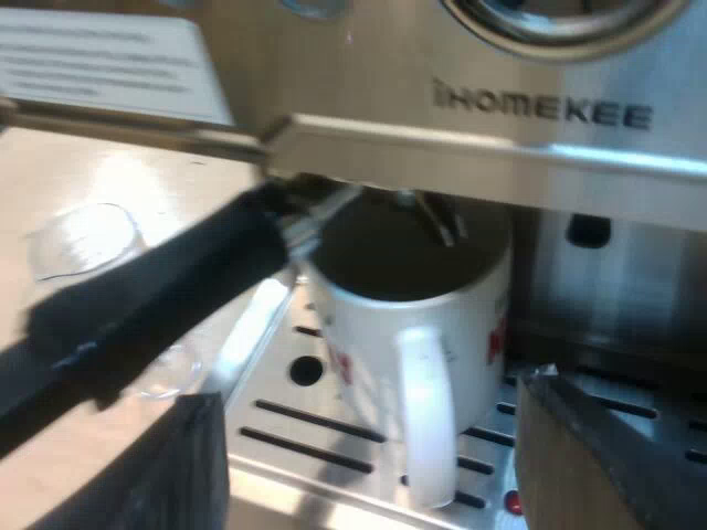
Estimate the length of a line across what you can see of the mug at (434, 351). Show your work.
True size ≈ 7.3 cm
Opposite edges: (327, 344), (502, 357)
Apparent size = √((502 - 327)² + (357 - 344)²) = 175 px
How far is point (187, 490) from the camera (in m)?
0.097
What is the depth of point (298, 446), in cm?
30.3
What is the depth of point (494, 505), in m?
0.276
